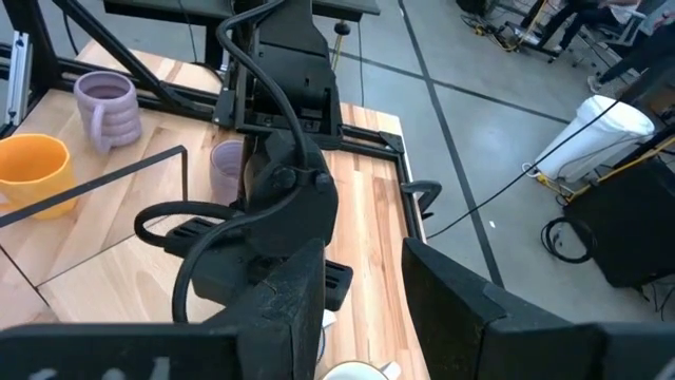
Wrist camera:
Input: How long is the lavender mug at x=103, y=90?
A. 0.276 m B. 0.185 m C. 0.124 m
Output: C
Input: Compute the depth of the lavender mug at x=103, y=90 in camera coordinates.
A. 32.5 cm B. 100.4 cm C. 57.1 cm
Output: C
